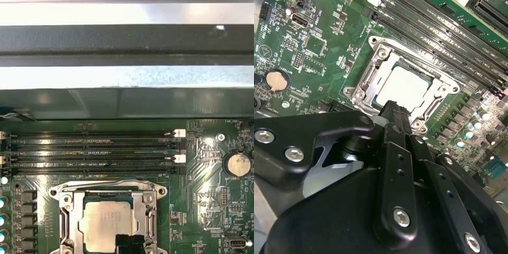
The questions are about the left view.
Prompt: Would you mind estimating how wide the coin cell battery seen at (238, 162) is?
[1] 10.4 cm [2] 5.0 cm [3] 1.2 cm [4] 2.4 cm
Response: 4

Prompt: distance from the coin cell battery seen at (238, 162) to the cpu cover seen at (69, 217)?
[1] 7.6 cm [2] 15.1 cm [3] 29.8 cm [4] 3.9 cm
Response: 2

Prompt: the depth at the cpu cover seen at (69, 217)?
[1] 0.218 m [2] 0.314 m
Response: 1

